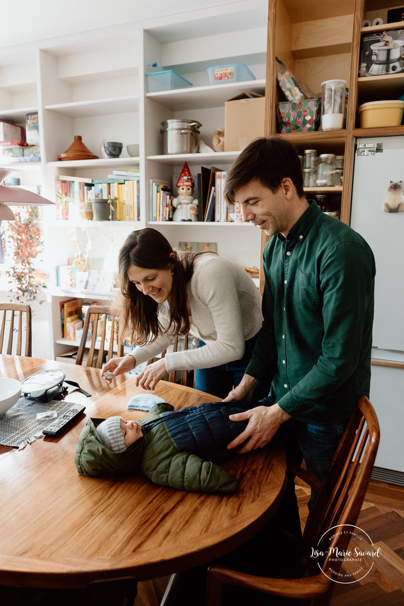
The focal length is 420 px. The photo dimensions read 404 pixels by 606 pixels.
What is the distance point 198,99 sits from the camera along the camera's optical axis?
2.77 metres

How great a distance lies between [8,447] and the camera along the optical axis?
125 cm

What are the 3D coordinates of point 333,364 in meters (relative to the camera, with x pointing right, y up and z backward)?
(0.35, -0.17, -1.12)

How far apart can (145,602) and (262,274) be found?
1692 millimetres

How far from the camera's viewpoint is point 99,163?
3.02 metres

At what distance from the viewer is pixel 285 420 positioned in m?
1.19

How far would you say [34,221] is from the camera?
3.54 meters

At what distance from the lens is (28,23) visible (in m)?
2.75

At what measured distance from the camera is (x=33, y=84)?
11.1 ft

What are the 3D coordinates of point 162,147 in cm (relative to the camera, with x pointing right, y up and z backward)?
(-28, 113, -301)

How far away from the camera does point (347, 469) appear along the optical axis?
3.45 feet

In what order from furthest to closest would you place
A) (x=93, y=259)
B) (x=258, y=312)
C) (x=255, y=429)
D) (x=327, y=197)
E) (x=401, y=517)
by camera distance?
(x=93, y=259), (x=327, y=197), (x=401, y=517), (x=258, y=312), (x=255, y=429)

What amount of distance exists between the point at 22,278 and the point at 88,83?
5.38 feet

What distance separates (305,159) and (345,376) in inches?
62.5

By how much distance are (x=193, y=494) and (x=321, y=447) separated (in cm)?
46

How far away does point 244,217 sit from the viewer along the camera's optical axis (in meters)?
1.29

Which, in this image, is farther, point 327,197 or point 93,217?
point 93,217

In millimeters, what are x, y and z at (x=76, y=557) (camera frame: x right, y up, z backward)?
(-252, -510, -836)

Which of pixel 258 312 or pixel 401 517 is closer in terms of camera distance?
pixel 258 312

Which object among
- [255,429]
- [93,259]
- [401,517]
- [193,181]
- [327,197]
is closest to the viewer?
[255,429]

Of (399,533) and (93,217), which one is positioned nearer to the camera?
(399,533)

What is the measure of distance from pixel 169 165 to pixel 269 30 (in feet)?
3.81

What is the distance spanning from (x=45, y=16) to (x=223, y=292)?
2.38 meters
